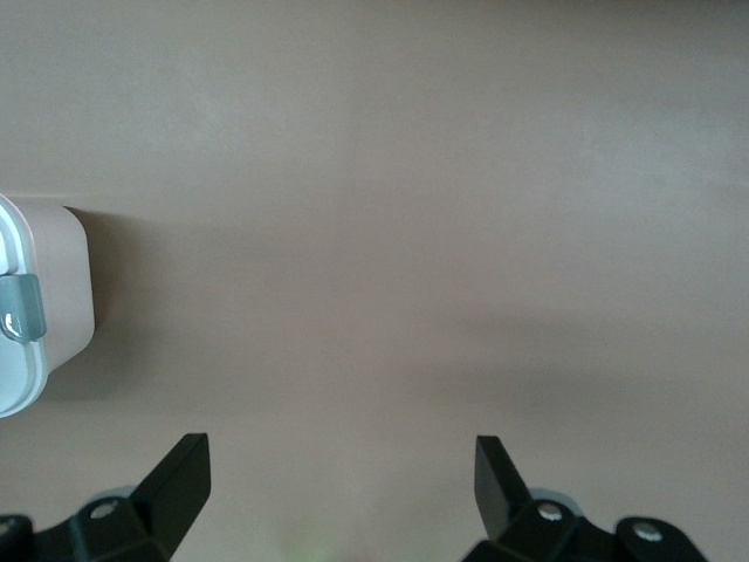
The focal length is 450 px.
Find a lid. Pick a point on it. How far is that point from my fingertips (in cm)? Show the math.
Where the fingertips would meet: pixel (347, 447), depth ≈ 16.4 cm
Lid: pixel (21, 310), depth ≈ 42.8 cm
Ahead = object depth − fingertip depth = 42.8 − 16.4 = 26.4 cm
Right of the fingertips ≈ -32.9 cm
Down from the fingertips ≈ -3.3 cm
Total distance = √(ahead² + right² + down²) = √(26.4² + (-32.9)² + (-3.3)²) = 42.3 cm
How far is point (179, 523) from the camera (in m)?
0.14
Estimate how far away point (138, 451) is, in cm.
63.0
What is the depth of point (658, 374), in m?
0.62
